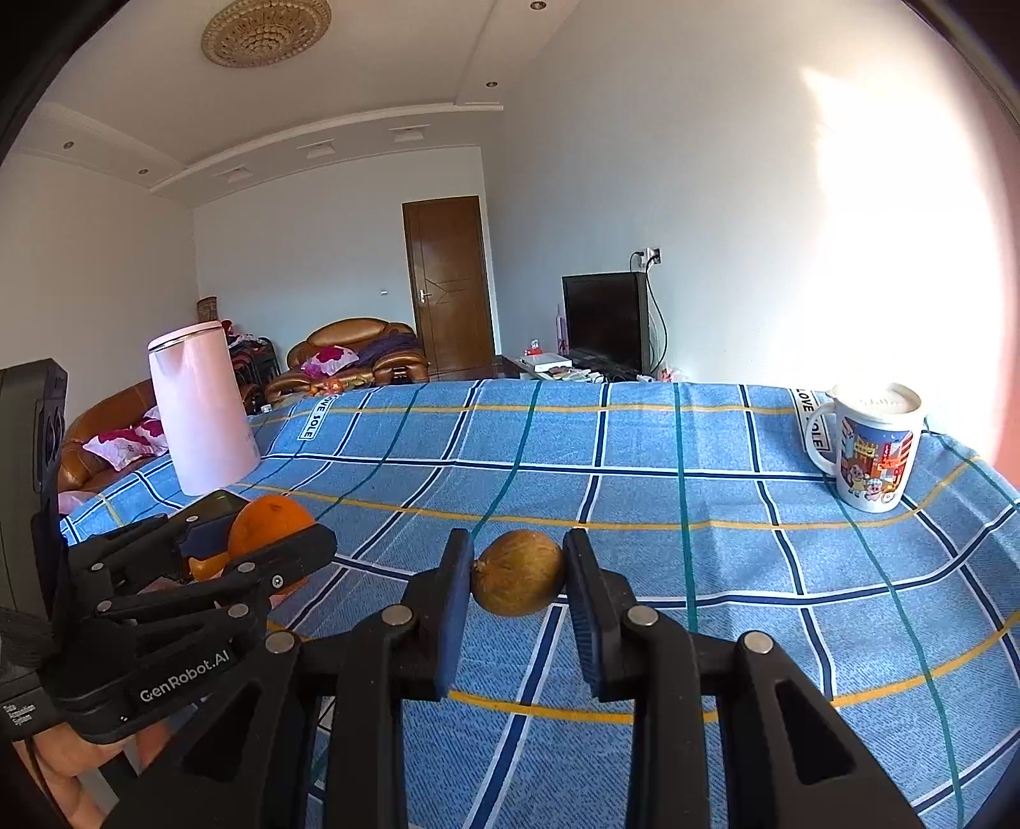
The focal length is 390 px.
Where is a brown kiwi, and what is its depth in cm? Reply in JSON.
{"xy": [518, 574], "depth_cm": 10.4}
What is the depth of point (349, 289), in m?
3.792
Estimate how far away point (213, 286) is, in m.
3.206
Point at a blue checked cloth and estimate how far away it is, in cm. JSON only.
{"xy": [565, 462], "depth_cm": 37.0}
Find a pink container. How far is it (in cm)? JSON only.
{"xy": [210, 441], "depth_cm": 39.2}
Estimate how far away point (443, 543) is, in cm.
28.5
